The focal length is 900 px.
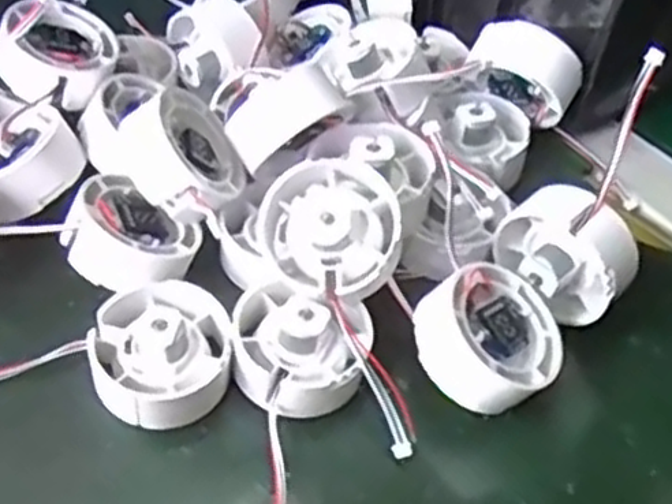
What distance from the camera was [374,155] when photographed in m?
0.375

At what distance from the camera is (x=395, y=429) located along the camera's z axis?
33.7 centimetres

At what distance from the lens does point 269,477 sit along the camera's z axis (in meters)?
0.327

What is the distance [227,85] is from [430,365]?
167 mm

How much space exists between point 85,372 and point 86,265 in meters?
0.043

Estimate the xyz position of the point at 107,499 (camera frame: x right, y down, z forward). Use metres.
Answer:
(-0.082, 0.089, 0.319)

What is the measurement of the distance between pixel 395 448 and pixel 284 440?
42 millimetres

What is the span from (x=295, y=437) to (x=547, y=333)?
107mm

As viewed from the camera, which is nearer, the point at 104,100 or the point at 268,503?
the point at 268,503

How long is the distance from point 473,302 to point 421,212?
6.2 cm

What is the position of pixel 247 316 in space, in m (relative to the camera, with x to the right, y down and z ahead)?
(-0.035, 0.026, 0.358)

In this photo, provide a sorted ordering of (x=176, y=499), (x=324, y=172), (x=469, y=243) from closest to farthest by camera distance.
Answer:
(x=176, y=499)
(x=324, y=172)
(x=469, y=243)

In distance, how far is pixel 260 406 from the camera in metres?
0.346

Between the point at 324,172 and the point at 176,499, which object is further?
the point at 324,172

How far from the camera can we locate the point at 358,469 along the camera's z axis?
0.335m

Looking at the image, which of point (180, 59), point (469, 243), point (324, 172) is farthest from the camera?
point (180, 59)

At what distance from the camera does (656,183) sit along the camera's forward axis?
0.451 meters

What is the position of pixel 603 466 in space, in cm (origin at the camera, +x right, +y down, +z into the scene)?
(9.8, 7.9, 33.5)

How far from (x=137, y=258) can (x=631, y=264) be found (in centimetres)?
19.7

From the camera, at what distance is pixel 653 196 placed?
17.57 inches

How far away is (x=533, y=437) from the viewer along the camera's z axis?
1.153 feet

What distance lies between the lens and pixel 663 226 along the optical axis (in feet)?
1.424

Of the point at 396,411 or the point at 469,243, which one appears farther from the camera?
the point at 469,243
